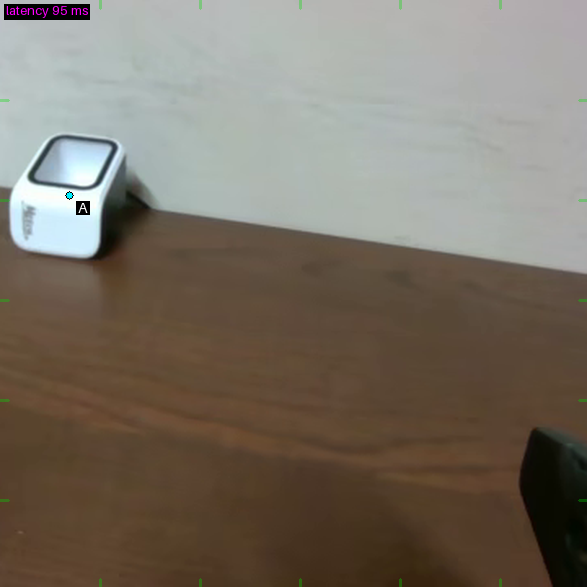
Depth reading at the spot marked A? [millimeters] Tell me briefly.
Looks like 477 mm.
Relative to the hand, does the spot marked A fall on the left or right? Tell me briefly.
Left for the spot marked A.
